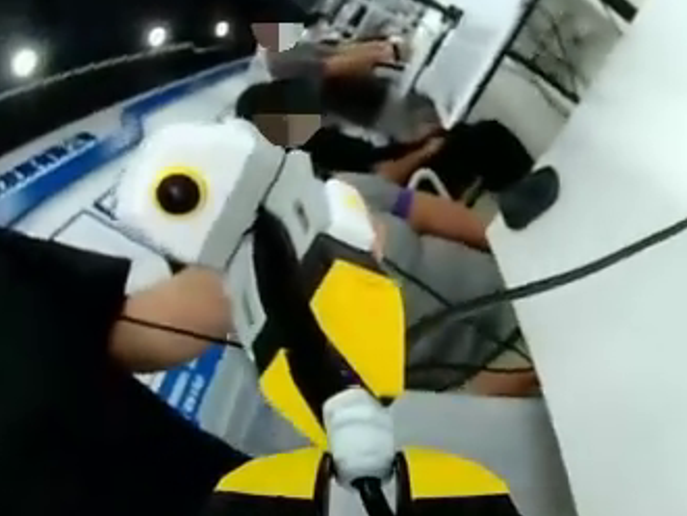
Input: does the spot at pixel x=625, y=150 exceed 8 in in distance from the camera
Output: yes
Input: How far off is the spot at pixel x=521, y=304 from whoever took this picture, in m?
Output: 0.444 m
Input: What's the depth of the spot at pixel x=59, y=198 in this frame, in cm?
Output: 198.0 cm
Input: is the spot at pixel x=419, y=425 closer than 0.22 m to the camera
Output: no
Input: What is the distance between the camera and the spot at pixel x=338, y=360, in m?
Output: 0.133 m
